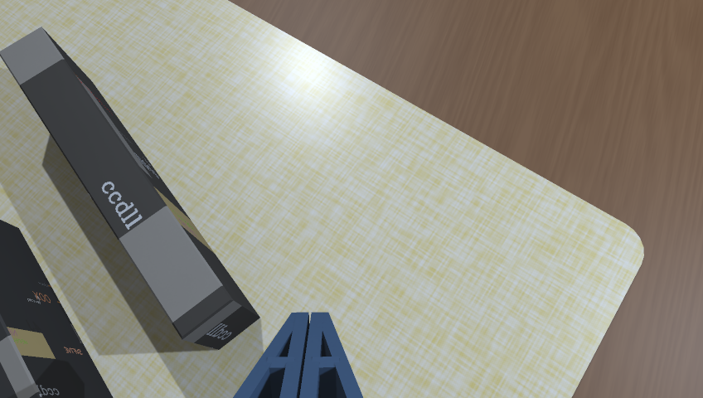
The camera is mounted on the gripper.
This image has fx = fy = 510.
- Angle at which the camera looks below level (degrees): 69°
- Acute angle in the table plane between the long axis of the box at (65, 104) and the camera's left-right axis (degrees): 52°
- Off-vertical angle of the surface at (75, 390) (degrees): 0°
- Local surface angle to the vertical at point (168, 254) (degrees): 90°
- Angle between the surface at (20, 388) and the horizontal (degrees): 0°
